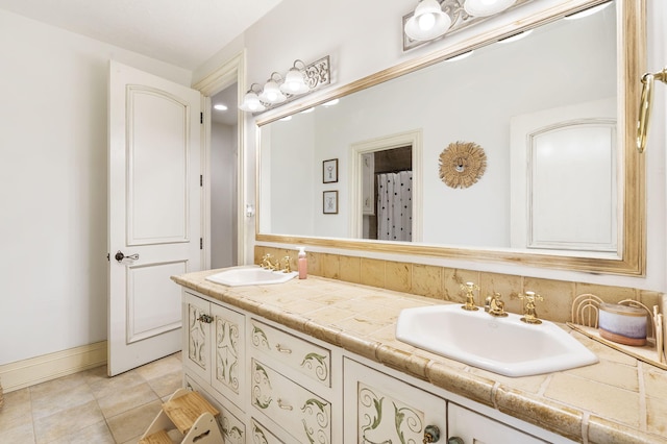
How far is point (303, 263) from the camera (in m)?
1.651
